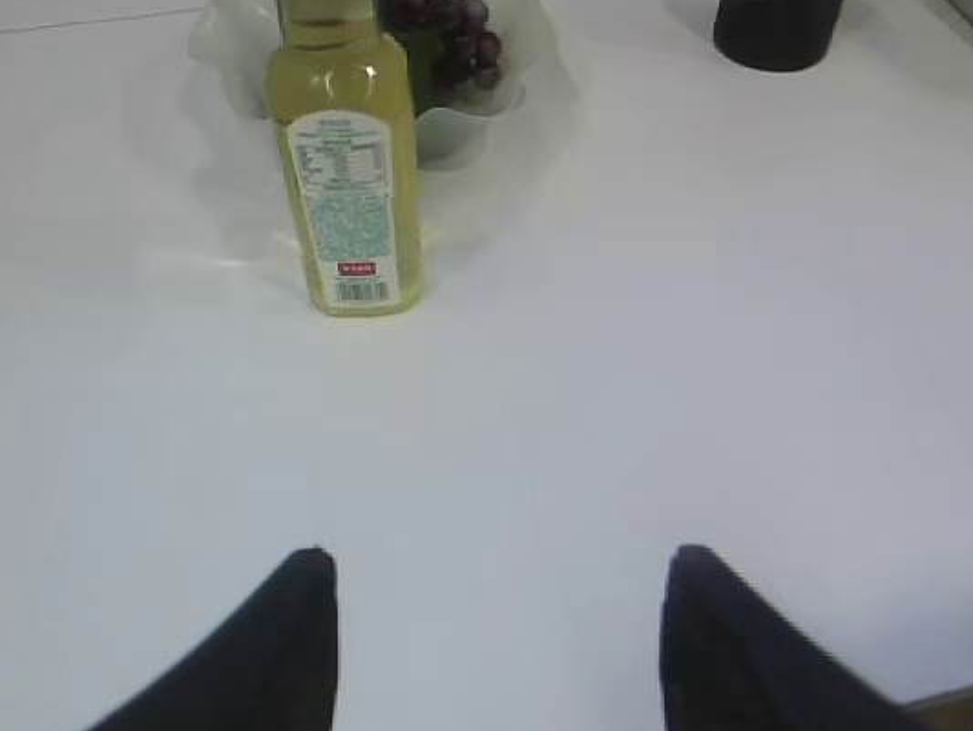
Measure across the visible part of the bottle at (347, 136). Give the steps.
True size ≈ 6.0 cm
Edge pixels: (278, 147), (415, 126)
Size in the image = sqrt((415 - 278)^2 + (147 - 126)^2) = 139 px
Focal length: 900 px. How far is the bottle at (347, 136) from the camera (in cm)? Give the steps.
Depth = focal length * true size / size in the image = 900 * 6.0 / 139 = 38.8 cm
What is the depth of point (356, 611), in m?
0.37
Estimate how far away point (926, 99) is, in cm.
59.0
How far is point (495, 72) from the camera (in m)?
0.56
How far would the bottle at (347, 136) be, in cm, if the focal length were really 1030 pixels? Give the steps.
Depth = focal length * true size / size in the image = 1030 * 6.0 / 139 = 44.5 cm
